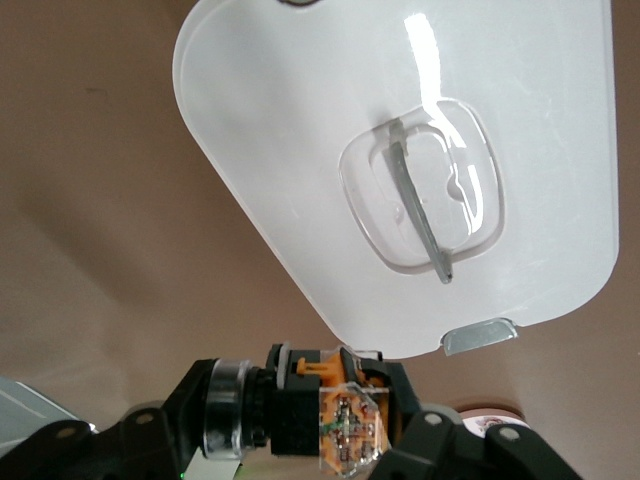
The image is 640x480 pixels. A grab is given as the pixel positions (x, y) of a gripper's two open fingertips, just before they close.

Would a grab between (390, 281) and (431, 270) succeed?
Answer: No

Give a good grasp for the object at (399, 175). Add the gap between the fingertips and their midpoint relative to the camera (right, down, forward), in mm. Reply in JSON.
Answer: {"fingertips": [[396, 216], [441, 201]], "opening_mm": 31, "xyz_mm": [62, -23, 255]}

